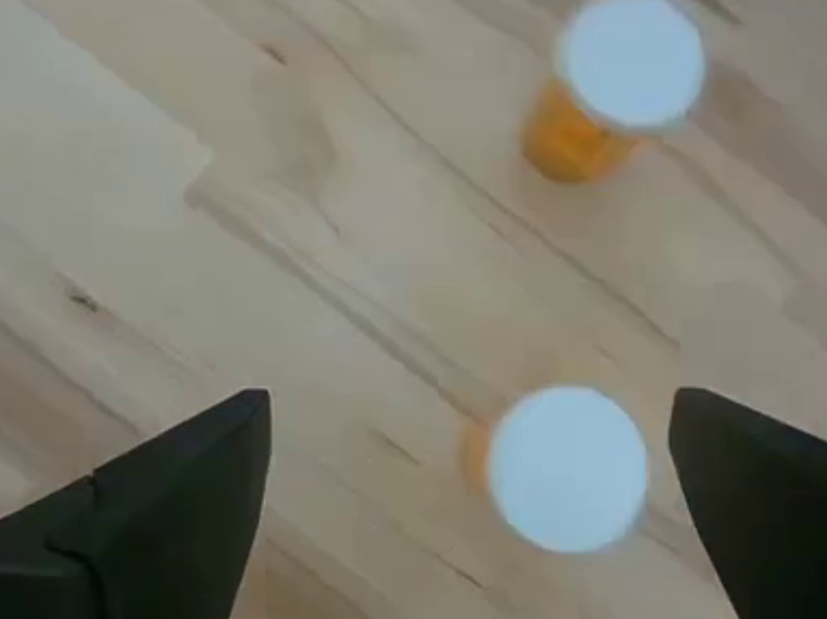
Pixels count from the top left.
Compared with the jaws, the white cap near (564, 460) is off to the right.
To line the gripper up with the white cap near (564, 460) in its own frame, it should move 3.3 cm right and 5.4 cm down.
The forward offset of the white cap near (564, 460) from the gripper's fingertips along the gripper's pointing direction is 6.8 cm.
